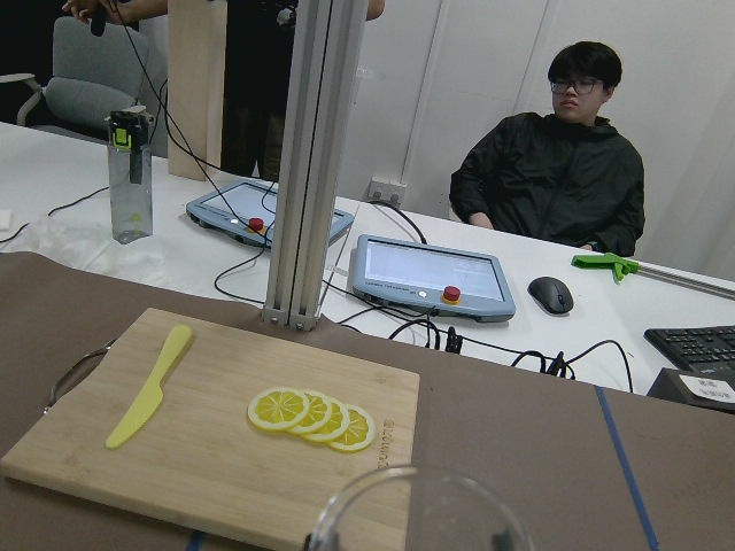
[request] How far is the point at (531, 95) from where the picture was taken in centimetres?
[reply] Maybe 236 cm.
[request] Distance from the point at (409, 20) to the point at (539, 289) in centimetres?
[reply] 166 cm
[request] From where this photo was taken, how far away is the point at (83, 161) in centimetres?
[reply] The camera is 126 cm from the point at (83, 161).
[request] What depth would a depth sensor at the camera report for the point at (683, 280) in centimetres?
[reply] It's 127 cm away.
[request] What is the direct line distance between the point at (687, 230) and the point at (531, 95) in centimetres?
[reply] Just about 88 cm.
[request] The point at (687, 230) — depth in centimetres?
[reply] Around 226 cm.
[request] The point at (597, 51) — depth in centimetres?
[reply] It's about 158 cm away.
